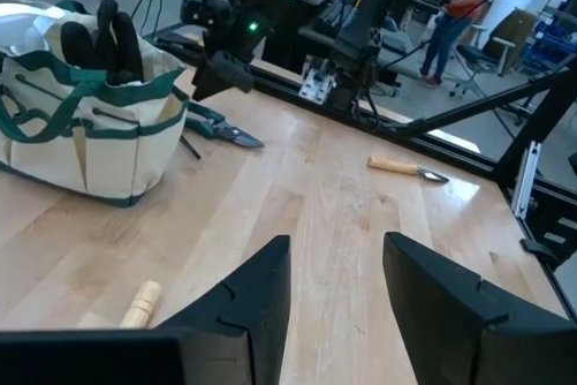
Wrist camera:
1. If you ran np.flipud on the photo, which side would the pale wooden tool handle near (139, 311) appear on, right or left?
left
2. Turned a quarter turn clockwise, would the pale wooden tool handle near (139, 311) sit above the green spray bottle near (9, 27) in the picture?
no
